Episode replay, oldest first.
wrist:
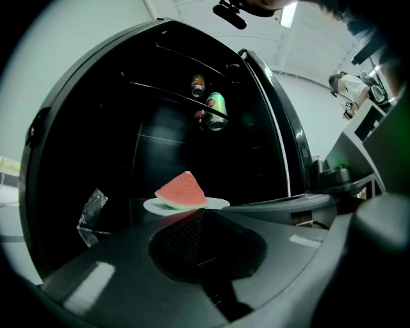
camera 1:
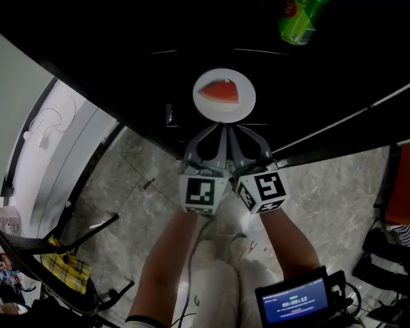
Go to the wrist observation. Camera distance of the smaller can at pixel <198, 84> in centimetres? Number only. 32.9
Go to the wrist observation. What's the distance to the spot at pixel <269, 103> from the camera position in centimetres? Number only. 20.5
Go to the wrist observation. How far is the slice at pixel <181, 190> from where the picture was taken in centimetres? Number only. 15.5
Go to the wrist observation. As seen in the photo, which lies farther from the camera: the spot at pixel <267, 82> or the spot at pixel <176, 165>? spot at pixel <176, 165>
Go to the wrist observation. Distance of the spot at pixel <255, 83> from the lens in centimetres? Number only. 22.9
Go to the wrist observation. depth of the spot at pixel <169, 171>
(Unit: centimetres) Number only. 33.4
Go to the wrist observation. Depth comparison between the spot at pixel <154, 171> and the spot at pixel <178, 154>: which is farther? spot at pixel <178, 154>
